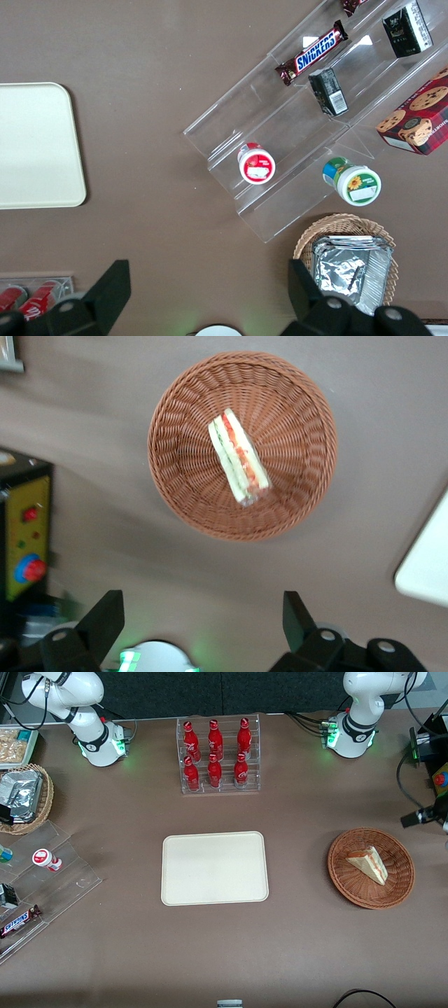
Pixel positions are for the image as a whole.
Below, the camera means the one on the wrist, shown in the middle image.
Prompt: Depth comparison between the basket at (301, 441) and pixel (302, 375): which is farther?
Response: The basket at (301, 441) is the more distant one.

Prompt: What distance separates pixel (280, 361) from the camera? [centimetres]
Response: Close to 37.0 cm.

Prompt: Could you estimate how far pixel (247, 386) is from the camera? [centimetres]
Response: Approximately 42.6 cm.

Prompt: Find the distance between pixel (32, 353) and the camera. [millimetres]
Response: About 446 mm.

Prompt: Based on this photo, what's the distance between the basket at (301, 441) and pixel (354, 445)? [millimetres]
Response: It's about 89 mm.

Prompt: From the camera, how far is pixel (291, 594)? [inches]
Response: It's about 5.4 in away.

